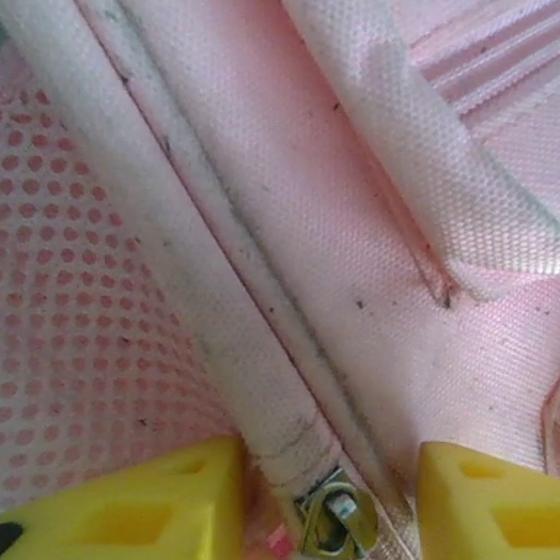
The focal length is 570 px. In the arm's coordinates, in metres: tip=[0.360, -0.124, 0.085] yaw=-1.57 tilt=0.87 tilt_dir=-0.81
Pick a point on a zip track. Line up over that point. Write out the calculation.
Zip track: pixel (254, 274)
Spot straight below the gripper: (344, 467)
Error right in the picture ≈ -0.019 m
Error up in the picture ≈ 0.031 m
Picture right, in the arm's axes = (cos(yaw), sin(yaw)) = (cos(-1.57), sin(-1.57)) = (0.001, -1.000)
Picture up, in the arm's axes = (-sin(yaw), cos(yaw)) = (1.000, 0.001)
Move = error right * picture right + error up * picture up = -0.019 * (0.001, -1.000) + 0.031 * (1.000, 0.001) = (0.031, 0.019) m
Goal = tip + move = (0.360, -0.124) + (0.031, 0.019) = (0.391, -0.105) m
Distance to move = sqrt(0.031^2 + 0.019^2) = 0.036 m
Lined up before the move (within 0.02 m)? 0.036 >= 0.02, so no
